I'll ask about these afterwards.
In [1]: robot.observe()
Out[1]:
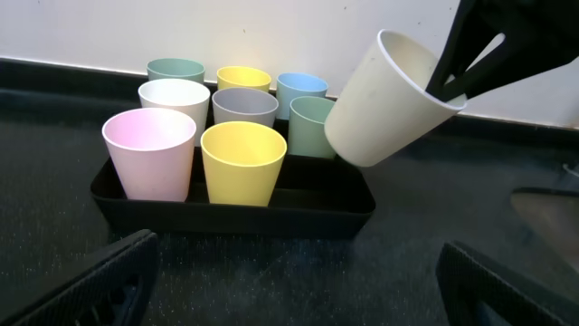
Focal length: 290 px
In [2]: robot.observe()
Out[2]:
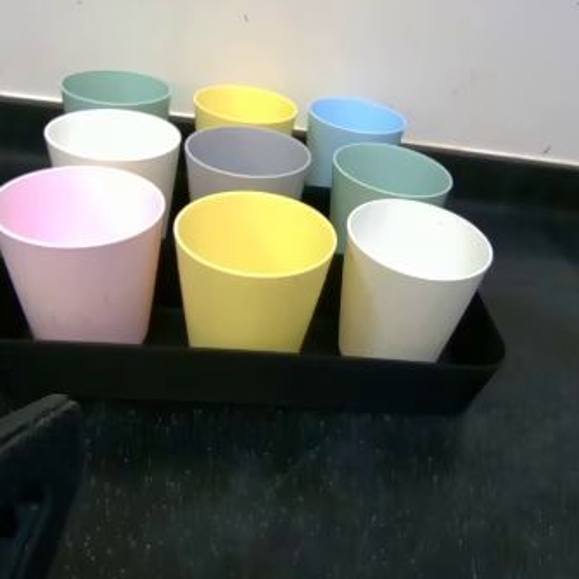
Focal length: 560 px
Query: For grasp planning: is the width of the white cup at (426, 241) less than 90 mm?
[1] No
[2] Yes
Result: [2] Yes
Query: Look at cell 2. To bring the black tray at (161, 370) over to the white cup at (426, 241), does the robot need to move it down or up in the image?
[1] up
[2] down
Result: [1] up
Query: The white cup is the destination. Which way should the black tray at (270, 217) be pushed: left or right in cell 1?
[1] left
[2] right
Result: [2] right
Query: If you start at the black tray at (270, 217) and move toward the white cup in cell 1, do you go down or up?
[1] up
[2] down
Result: [1] up
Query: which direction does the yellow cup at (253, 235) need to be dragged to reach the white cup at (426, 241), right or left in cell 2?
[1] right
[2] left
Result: [1] right
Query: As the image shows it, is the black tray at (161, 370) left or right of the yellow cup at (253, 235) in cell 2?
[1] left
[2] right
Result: [1] left
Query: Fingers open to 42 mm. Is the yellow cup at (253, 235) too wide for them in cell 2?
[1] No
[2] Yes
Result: [2] Yes
